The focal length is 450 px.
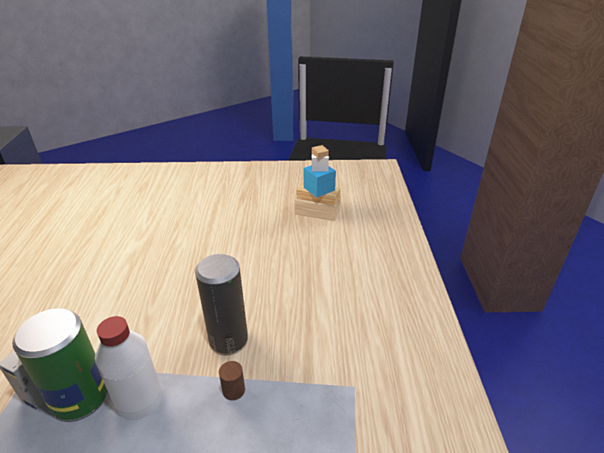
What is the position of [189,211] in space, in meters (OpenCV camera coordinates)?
(-0.217, -0.030, 0.870)

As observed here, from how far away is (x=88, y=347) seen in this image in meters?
0.500

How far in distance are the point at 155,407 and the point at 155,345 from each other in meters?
0.098

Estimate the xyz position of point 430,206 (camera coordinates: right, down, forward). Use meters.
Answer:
(0.731, -0.114, 2.559)

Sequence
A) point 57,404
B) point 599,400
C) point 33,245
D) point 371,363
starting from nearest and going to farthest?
point 57,404 → point 371,363 → point 33,245 → point 599,400

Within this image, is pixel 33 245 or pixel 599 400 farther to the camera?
pixel 599 400

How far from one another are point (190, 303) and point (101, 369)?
20.8 cm

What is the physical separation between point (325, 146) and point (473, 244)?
820mm

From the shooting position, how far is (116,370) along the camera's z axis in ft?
1.536

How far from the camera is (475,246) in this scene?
1.994m

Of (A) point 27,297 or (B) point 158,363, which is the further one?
(A) point 27,297

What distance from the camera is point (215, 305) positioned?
538 millimetres

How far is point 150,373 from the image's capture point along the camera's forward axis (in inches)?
19.90

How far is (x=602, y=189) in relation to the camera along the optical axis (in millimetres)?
2351

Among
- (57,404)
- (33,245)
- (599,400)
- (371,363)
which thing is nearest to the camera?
(57,404)

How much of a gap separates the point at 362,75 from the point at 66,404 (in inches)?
71.32

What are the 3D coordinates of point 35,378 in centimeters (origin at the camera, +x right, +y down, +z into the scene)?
(-28.1, 16.0, 47.4)

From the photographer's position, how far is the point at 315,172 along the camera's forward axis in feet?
2.605

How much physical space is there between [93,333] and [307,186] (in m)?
0.420

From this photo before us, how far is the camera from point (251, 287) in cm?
69.8

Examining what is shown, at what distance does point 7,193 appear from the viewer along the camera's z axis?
0.928m

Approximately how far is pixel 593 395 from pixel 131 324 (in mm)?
1646
